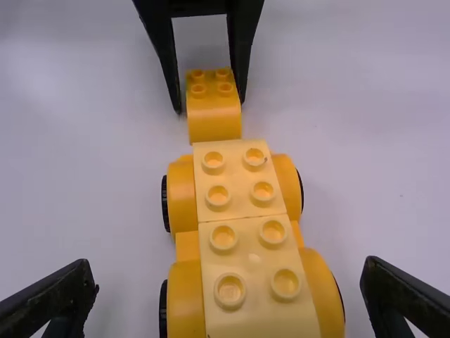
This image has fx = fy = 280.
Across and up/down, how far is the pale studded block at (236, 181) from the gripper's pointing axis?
Right 0.3 cm and up 2.4 cm.
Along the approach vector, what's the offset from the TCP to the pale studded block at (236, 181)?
Approximately 2.2 cm.
